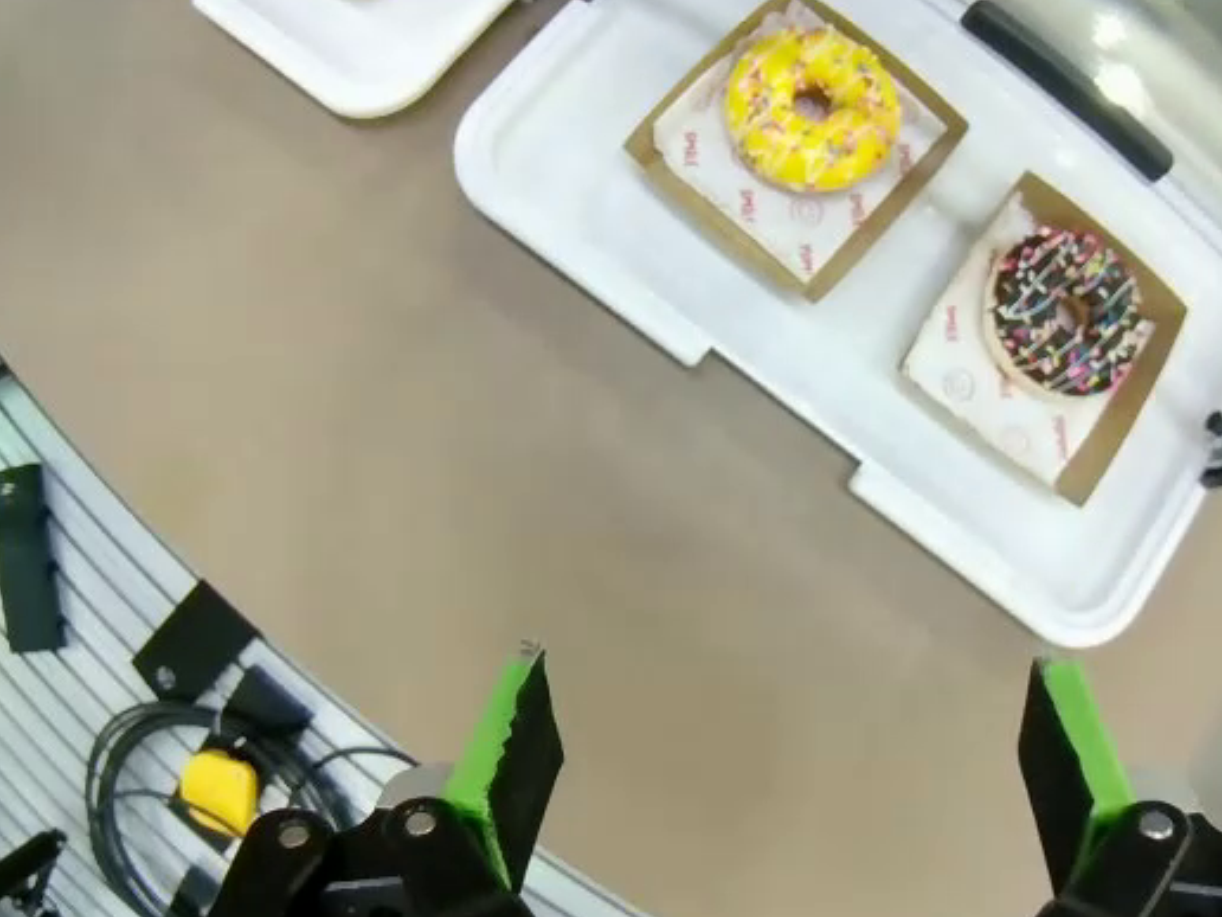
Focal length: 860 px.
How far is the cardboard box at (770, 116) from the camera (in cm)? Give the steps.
Real size ~ 13.6 cm
Edge pixels: (703, 56), (890, 224)
Apparent size = sqrt((890 - 703)**2 + (224 - 56)**2) = 251 px
Depth = focal length * real size / apparent size = 860 * 13.6 / 251 = 46.6 cm
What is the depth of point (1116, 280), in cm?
43.8
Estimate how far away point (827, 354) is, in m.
0.453
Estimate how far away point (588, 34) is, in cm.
43.0
